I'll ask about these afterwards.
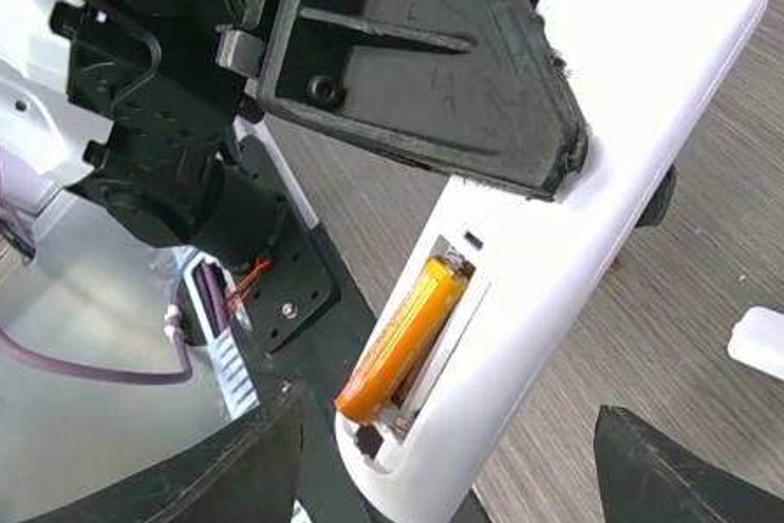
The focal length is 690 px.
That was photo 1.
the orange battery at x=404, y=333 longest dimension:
0.042 metres
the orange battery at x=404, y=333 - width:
0.012 metres
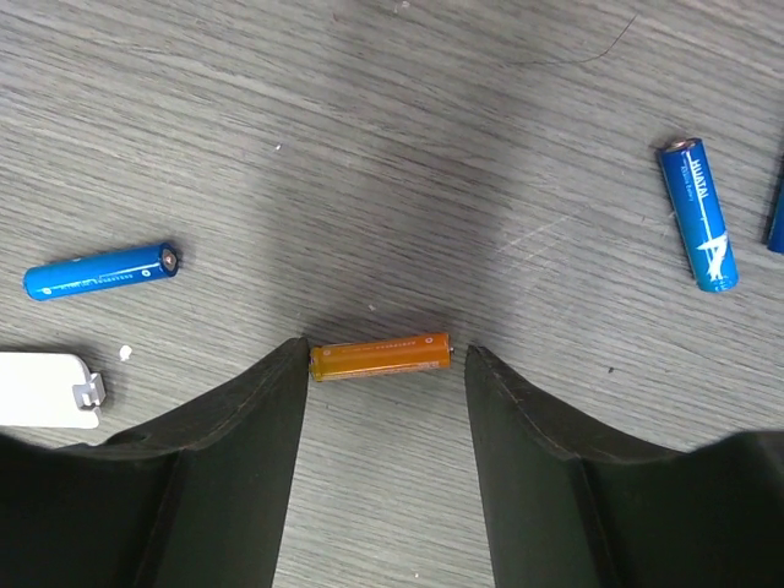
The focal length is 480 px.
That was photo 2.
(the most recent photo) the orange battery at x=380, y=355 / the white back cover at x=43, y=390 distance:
0.109 metres
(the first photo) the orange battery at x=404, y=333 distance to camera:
0.153 metres
